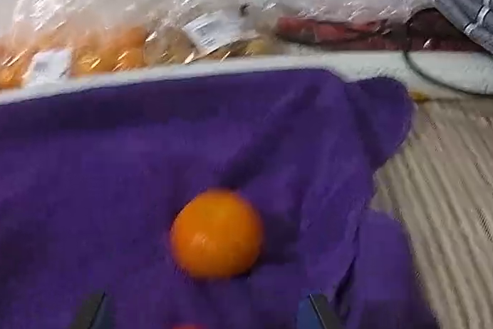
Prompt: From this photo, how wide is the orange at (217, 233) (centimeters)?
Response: About 4.1 cm

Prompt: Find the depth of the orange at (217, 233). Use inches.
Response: About 7.3 in

